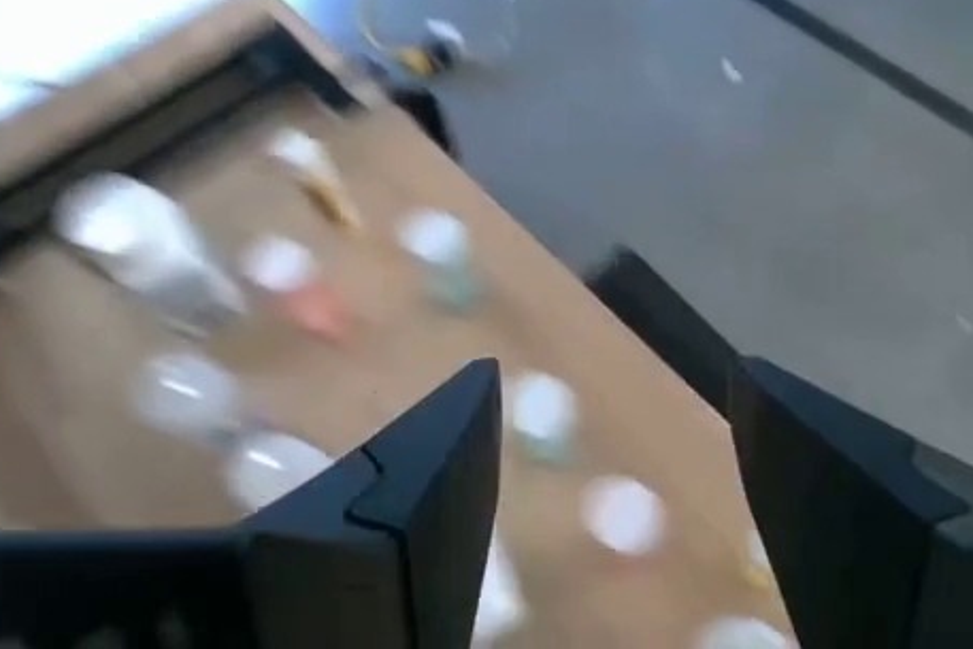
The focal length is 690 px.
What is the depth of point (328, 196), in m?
0.361
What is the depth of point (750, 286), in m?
1.454
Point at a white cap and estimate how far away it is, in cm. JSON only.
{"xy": [624, 511], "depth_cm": 25.6}
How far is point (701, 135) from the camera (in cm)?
165.6
